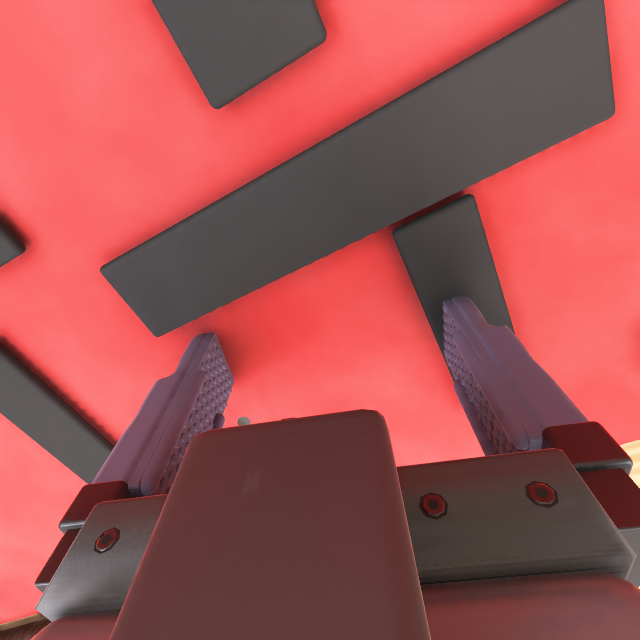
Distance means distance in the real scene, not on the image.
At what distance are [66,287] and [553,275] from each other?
19.6cm

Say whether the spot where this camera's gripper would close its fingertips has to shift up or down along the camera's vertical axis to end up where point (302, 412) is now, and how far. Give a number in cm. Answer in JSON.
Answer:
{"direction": "down", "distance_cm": 3.7}

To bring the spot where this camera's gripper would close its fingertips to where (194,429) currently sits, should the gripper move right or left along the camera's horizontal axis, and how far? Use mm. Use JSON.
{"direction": "left", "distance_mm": 47}

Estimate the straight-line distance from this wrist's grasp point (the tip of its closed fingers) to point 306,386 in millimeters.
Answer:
28

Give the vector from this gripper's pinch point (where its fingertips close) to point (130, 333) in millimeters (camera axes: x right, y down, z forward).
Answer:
(-87, -3, 0)

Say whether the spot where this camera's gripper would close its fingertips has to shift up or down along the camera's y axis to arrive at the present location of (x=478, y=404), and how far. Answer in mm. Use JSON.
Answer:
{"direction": "down", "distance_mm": 18}

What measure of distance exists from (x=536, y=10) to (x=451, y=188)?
0.051 m

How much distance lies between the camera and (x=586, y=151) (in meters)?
0.121

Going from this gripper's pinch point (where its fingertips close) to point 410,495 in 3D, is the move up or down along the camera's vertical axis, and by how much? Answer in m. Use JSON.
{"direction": "down", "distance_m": 0.022}

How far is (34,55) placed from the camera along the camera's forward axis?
0.110 meters

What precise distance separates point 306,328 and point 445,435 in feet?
0.309

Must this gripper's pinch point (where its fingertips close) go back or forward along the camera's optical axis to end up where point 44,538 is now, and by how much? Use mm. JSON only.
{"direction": "forward", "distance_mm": 77}

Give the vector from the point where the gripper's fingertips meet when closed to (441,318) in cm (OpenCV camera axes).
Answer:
(4.5, -1.0, -1.4)

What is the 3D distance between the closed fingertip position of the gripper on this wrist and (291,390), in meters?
0.033

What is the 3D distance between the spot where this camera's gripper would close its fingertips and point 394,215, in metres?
0.060

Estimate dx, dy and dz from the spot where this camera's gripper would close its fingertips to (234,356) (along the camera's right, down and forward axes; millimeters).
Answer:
(-43, 8, 5)

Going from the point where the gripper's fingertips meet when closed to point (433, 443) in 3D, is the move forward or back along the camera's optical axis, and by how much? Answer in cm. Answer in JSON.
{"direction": "forward", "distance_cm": 3.0}

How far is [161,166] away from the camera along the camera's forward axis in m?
0.125

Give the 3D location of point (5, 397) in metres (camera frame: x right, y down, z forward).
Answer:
(-0.146, 0.036, 0.168)

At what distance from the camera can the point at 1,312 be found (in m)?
0.154
